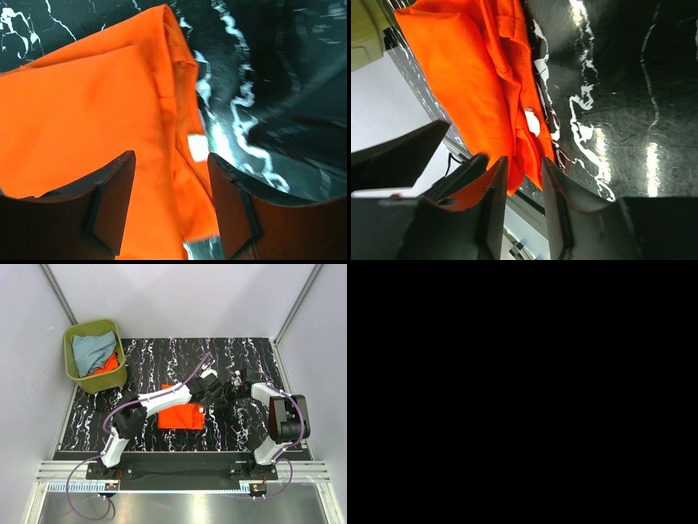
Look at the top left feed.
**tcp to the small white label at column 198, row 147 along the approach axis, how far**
About 44 mm.

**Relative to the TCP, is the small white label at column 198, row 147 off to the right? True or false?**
True.

